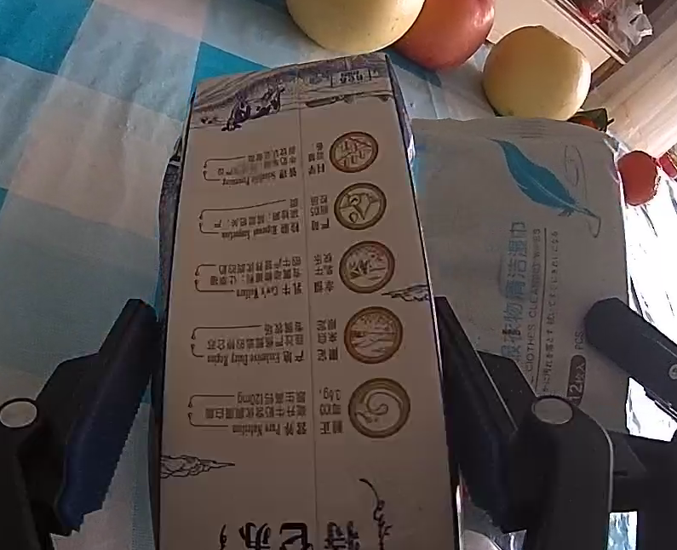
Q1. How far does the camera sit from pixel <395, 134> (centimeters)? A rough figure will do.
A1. around 12 cm

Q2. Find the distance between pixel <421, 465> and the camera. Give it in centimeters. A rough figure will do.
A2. around 9 cm

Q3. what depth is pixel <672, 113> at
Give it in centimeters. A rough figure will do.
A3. around 155 cm

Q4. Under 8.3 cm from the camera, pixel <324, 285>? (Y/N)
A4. N

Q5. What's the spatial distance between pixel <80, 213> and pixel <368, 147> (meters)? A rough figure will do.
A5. around 0.10 m

